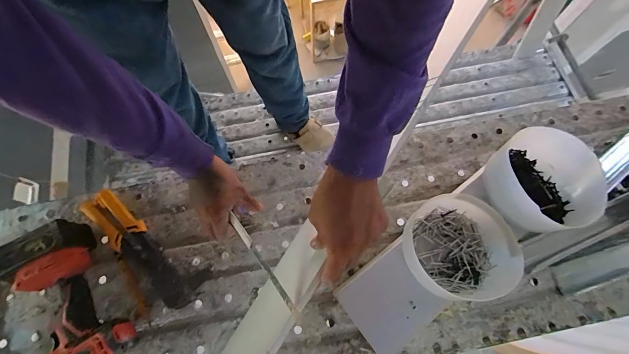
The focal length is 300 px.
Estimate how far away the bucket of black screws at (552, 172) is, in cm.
49.2
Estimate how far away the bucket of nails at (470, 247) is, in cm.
48.0
